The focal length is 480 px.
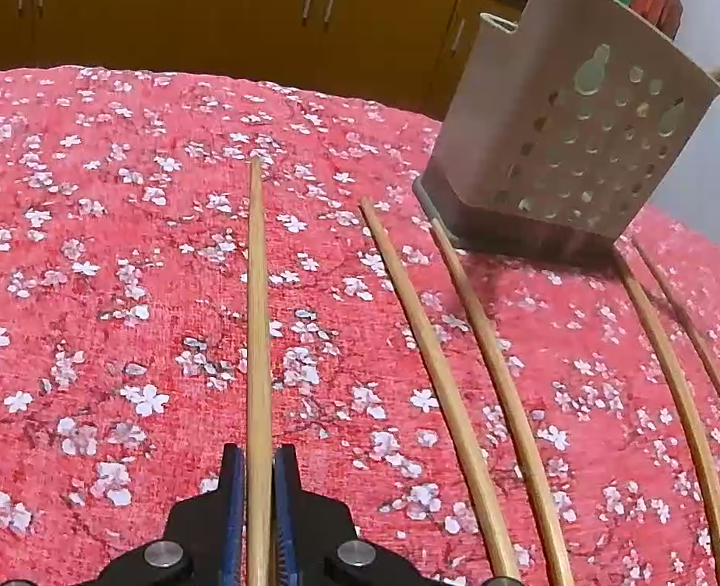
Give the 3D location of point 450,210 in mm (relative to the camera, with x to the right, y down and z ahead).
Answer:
(46, -41, 233)

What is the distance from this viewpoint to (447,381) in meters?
0.165

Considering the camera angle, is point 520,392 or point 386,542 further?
point 520,392

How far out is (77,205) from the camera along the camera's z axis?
0.570 ft

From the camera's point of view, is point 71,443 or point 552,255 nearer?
point 71,443

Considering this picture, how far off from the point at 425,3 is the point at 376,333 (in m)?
1.297

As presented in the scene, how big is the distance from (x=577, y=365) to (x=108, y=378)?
0.191 meters

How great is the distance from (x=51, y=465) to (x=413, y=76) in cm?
142.4

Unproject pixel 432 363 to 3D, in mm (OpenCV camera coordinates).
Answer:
(26, 24, 171)

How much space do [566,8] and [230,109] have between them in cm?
19.9

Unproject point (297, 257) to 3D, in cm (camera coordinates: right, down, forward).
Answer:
(-2.5, -1.4, 19.2)

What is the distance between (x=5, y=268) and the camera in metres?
0.140

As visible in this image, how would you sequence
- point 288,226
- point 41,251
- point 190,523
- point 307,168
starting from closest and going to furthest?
point 190,523, point 41,251, point 288,226, point 307,168

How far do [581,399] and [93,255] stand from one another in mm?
205

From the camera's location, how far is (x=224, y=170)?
221mm

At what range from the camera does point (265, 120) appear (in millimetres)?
271

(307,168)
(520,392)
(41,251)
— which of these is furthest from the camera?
(307,168)

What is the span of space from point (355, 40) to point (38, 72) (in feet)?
3.676

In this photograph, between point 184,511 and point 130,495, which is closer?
point 184,511

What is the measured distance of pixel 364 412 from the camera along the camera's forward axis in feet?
0.489

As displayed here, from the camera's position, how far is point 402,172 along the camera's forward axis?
27.3cm

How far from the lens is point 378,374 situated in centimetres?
16.2

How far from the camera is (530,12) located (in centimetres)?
16.4
